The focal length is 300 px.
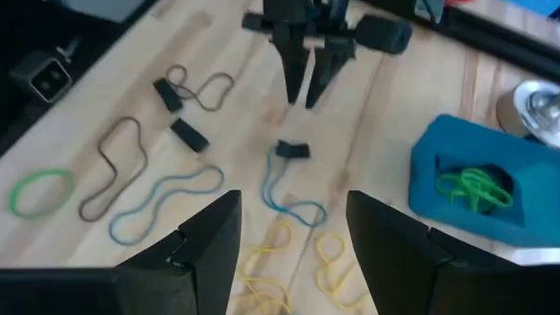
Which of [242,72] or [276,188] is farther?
[242,72]

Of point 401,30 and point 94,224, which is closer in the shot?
point 401,30

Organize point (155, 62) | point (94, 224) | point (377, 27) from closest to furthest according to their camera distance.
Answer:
point (377, 27) < point (94, 224) < point (155, 62)

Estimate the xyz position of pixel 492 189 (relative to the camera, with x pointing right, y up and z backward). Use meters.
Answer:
(0.287, -0.044, -0.412)

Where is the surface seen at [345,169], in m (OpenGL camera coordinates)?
(0.087, -0.016, -0.405)

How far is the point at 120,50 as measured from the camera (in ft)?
1.411

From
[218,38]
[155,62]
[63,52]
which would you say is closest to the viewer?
[63,52]

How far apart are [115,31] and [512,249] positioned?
632 mm

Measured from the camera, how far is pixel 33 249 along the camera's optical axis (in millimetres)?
304

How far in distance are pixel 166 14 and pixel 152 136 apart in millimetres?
225

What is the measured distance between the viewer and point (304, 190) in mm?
383

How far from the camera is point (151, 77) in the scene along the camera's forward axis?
0.418 m

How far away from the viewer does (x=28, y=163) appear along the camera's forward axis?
341 mm

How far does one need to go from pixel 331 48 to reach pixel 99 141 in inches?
11.72

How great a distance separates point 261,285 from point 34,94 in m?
0.346

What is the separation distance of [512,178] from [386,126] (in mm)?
194

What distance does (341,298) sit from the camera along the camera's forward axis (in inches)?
13.18

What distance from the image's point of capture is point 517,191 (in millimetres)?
432

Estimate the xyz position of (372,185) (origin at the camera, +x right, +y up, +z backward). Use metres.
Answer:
(0.122, -0.037, -0.402)

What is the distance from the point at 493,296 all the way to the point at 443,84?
0.534m

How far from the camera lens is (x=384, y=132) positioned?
1.453 ft

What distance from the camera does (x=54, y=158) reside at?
348 mm

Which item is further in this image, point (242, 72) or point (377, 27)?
point (242, 72)
